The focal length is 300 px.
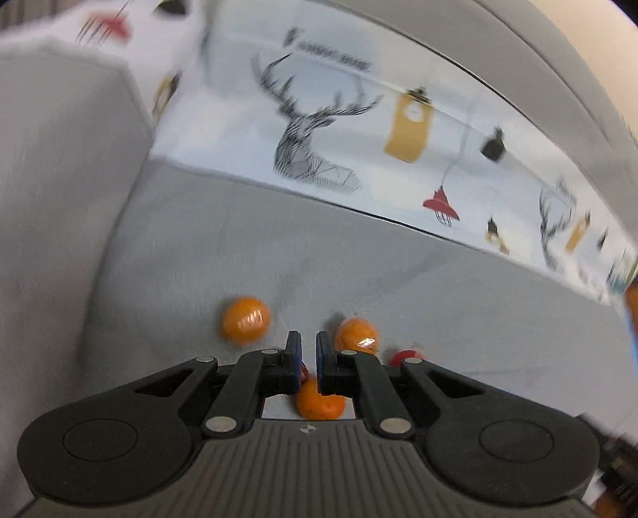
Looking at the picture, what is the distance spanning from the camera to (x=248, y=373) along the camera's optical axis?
89 mm

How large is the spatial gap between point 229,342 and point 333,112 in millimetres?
337

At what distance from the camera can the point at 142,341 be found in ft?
0.66

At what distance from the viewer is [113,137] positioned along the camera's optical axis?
19.4 centimetres

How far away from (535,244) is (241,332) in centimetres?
65.4

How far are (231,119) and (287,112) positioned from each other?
7.9 cm

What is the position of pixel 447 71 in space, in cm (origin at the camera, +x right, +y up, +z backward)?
(21.4, 30.2, -35.3)

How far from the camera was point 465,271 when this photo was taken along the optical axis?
1.284ft

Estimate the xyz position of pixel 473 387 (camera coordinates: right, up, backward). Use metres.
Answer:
(0.049, -0.037, -0.074)

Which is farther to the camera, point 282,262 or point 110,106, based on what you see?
point 282,262

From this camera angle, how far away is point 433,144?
16.42 inches

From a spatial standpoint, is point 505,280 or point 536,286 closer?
point 505,280

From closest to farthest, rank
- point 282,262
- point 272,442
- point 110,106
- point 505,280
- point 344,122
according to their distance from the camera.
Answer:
point 272,442
point 110,106
point 282,262
point 344,122
point 505,280

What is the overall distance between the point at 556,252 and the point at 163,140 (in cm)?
85.9

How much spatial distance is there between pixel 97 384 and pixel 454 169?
552mm

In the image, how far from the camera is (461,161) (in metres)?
0.43

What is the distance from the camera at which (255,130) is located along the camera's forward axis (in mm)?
373

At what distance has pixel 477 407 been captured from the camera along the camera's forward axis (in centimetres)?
6.1

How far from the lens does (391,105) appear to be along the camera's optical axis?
0.39 m

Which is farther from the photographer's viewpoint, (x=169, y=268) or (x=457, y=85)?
(x=457, y=85)

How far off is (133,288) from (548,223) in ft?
2.61

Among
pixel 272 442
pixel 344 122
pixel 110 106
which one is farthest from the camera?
pixel 344 122

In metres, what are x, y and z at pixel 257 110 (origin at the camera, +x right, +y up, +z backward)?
(-0.075, 0.219, -0.373)
